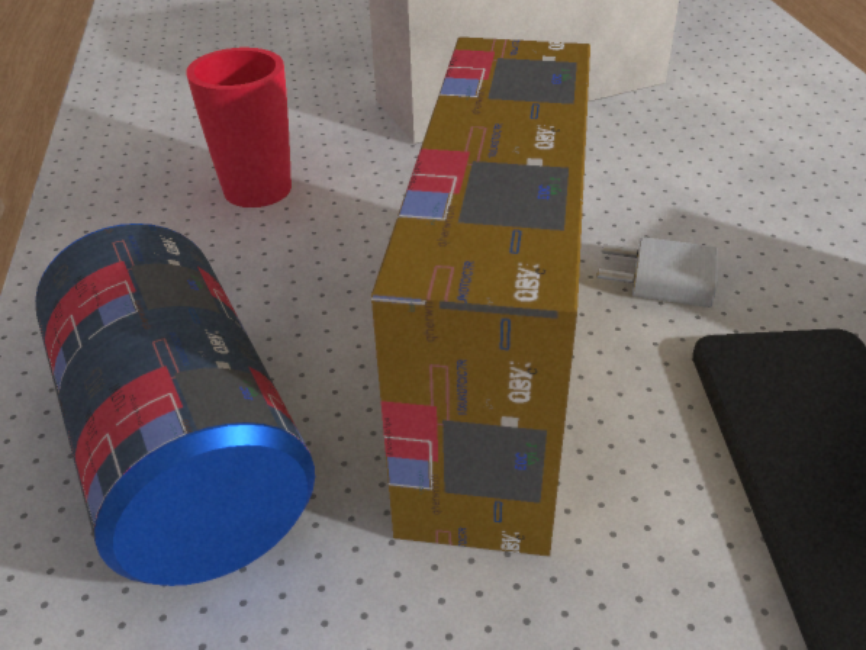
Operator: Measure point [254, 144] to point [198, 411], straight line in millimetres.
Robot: 203
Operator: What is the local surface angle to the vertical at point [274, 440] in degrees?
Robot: 29
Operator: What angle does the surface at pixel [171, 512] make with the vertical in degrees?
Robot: 0
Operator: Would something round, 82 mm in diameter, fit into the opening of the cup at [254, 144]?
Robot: nope
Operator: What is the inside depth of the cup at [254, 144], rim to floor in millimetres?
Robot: 60
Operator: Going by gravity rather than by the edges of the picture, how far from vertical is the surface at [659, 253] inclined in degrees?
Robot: 90
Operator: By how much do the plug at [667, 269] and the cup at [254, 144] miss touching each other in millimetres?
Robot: 166
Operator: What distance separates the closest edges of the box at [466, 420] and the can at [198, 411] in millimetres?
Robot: 24
